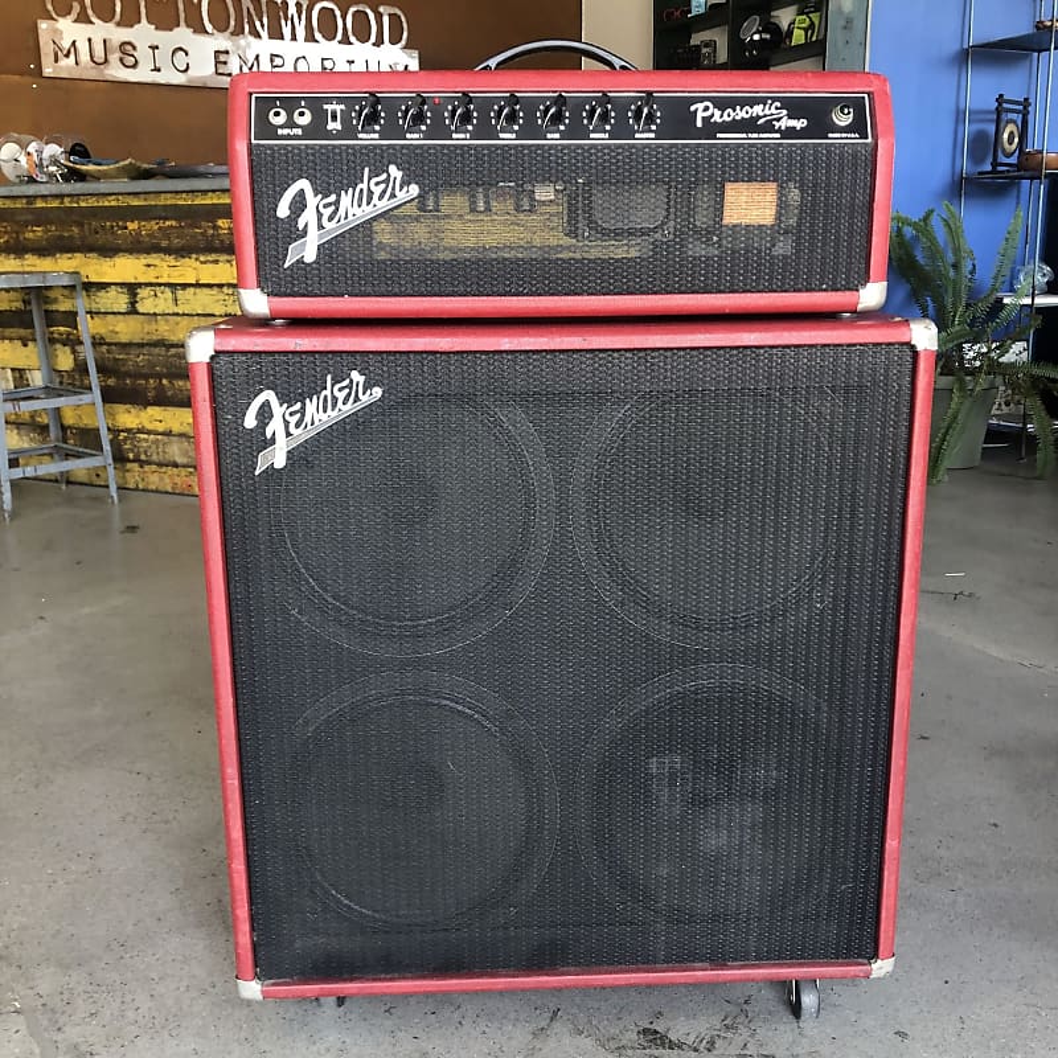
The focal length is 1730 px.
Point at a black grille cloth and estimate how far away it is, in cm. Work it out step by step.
Pixel: (568, 657)
Opposite edges: (245, 758), (895, 552)
Apparent span = √((895 − 245)² + (758 − 552)²) = 682 px
Physical span ≈ 73.6 cm
Depth = focal length × physical span ÷ apparent span = 1730 × 73.6 ÷ 682 = 186.7 cm
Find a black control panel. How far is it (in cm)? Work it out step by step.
Pixel: (562, 118)
Opposite edges: (255, 118), (869, 118)
Apparent span = 869 − 255 = 614 px
Physical span ≈ 62.2 cm
Depth = focal length × physical span ÷ apparent span = 1730 × 62.2 ÷ 614 = 175.3 cm
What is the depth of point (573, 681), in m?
1.879
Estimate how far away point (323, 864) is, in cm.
195.1
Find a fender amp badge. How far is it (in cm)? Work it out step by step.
Pixel: (340, 208)
Opposite edges: (281, 220), (417, 184)
Apparent span = √((417 − 281)² + (220 − 184)²) = 141 px
Physical span ≈ 14.3 cm
Depth = focal length × physical span ÷ apparent span = 1730 × 14.3 ÷ 141 = 175.5 cm
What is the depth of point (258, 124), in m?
1.749
